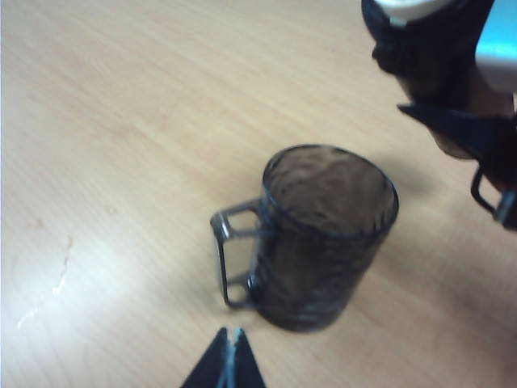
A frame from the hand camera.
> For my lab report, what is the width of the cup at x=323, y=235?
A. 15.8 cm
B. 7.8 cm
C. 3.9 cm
B
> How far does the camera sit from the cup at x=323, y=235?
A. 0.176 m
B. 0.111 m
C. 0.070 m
A
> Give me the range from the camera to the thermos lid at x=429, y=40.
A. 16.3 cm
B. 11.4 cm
A
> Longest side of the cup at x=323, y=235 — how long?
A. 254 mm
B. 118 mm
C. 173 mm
B
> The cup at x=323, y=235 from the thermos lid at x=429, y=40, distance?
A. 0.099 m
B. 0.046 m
A
